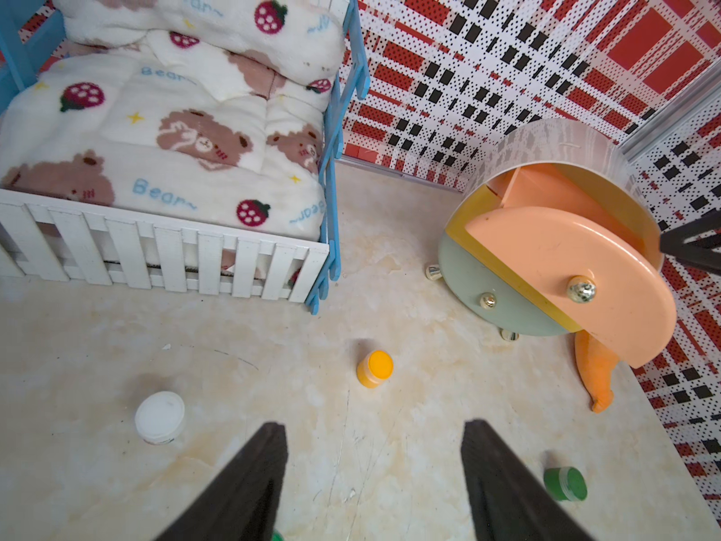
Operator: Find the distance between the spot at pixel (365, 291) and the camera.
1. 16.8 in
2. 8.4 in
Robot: 1. 16.8 in
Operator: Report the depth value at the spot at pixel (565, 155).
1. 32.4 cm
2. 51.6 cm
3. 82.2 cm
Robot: 1. 32.4 cm
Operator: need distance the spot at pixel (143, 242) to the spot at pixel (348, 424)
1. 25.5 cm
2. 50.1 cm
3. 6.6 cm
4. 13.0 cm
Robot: 1. 25.5 cm
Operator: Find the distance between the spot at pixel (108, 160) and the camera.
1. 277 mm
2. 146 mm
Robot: 1. 277 mm
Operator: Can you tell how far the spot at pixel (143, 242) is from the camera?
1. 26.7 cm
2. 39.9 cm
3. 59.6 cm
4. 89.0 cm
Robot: 1. 26.7 cm
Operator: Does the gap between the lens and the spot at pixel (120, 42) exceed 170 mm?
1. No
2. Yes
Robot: 2. Yes
